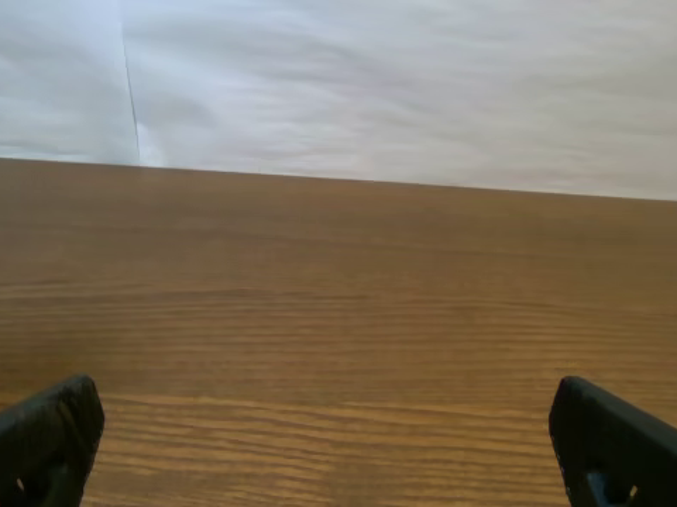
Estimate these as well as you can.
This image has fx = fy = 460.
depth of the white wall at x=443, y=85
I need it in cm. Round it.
58 centimeters.
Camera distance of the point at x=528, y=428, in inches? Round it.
12 inches.
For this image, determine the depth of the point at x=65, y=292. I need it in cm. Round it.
39 centimeters.
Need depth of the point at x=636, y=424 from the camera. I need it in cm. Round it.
7 centimeters.
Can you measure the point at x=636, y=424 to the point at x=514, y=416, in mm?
273 millimeters.
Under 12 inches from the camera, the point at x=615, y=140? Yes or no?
No.
